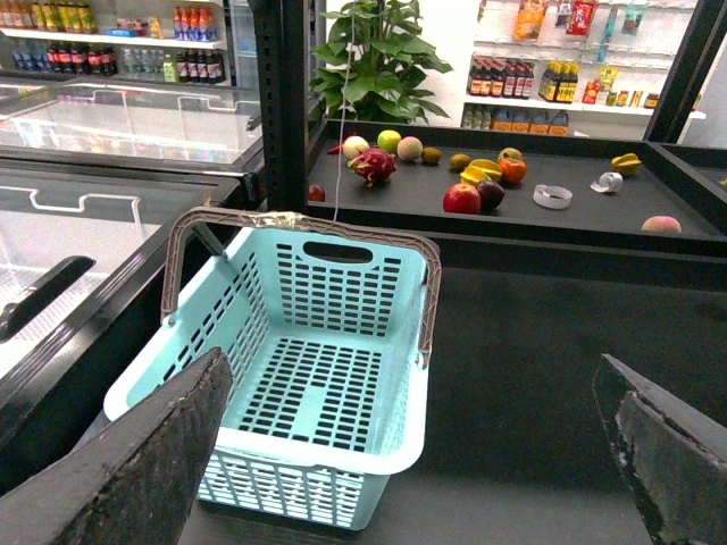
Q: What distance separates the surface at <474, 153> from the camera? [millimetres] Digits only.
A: 1606
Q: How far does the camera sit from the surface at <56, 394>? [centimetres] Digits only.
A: 47
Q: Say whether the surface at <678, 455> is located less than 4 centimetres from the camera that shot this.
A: no
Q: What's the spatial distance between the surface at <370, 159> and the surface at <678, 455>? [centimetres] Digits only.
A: 126
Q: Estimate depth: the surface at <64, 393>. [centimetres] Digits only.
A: 48
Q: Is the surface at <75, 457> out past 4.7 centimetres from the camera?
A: yes
